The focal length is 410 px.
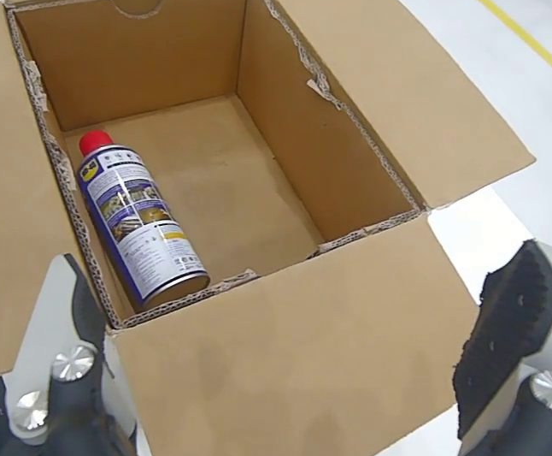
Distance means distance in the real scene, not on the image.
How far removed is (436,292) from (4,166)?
0.290m

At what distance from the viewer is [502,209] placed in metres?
0.532

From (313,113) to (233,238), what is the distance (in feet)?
0.493

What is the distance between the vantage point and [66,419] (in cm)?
7.4

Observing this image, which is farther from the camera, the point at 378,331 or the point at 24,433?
the point at 378,331

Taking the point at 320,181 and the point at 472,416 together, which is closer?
the point at 472,416

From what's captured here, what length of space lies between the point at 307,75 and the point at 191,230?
7.56 inches

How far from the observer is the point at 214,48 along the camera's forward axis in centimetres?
46.5

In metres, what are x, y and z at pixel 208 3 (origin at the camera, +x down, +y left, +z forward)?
(-0.226, 0.070, 0.417)

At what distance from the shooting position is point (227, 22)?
443 mm

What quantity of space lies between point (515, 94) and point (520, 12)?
2.618 ft

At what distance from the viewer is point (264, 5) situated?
15.97 inches

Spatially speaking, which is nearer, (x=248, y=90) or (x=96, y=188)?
(x=96, y=188)

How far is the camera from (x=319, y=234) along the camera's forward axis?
0.450 m

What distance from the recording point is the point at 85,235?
0.255m

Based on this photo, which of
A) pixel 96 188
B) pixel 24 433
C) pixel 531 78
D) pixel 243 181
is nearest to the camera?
pixel 24 433

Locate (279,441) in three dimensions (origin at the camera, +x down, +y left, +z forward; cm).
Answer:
(11.3, -0.1, 21.1)

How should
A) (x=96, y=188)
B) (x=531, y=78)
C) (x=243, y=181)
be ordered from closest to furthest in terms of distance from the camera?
(x=96, y=188)
(x=243, y=181)
(x=531, y=78)

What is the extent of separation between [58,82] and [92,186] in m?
0.125

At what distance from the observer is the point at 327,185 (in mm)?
408

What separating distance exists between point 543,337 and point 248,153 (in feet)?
1.434

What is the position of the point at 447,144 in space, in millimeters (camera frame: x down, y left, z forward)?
(-69, -140, 332)

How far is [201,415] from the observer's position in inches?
8.35
